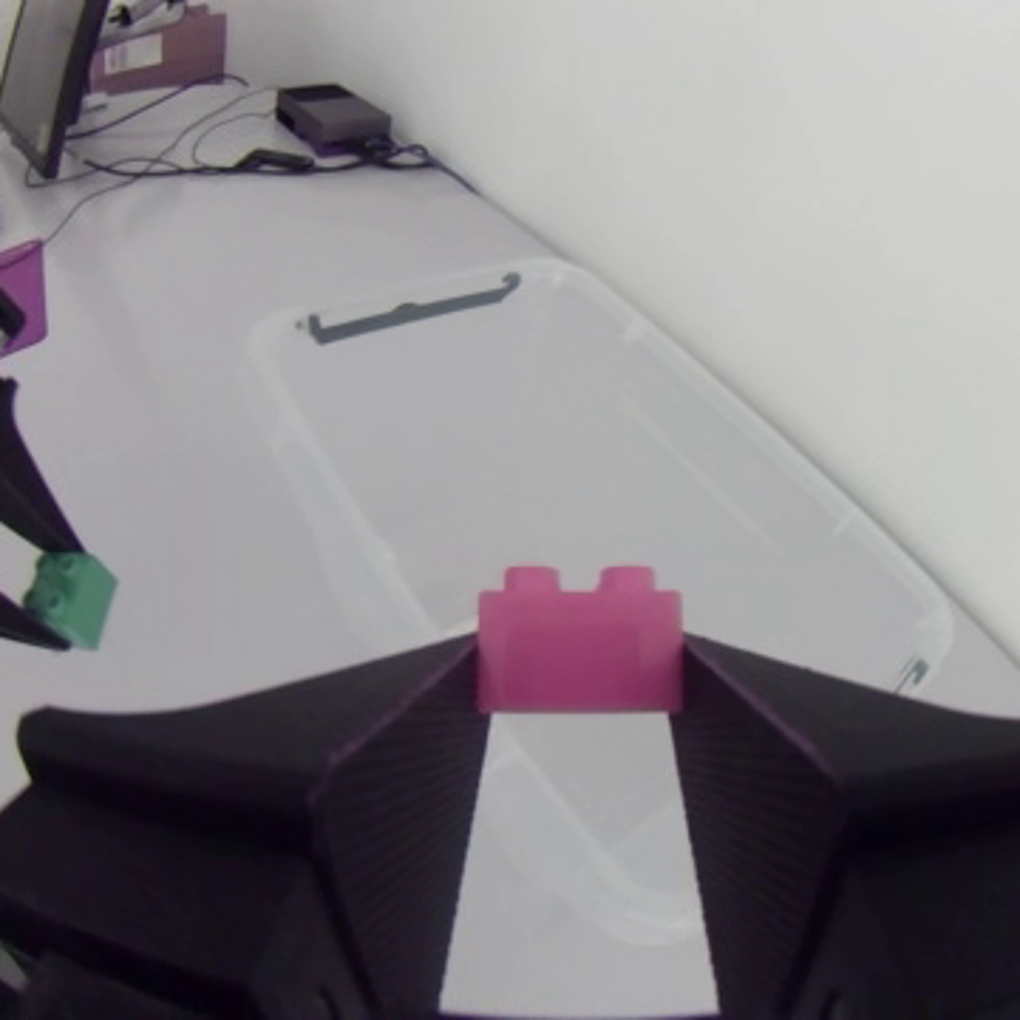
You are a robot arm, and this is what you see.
I'd like to know the width of the red brick @ (579,630). (in centimeters)

roughly 2.0 cm

Estimate the camera's range to the red brick @ (579,630). (in centimeters)

roughly 9.9 cm

Tell me the actual length of the red brick @ (579,630). (in centimeters)

roughly 3.2 cm

